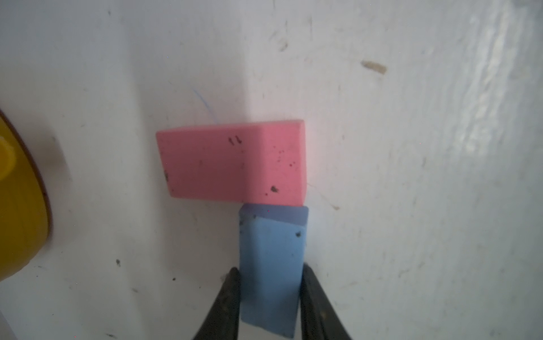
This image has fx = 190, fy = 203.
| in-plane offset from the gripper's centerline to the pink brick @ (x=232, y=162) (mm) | left: 14, up: 57 |
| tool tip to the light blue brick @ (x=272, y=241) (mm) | 29 |
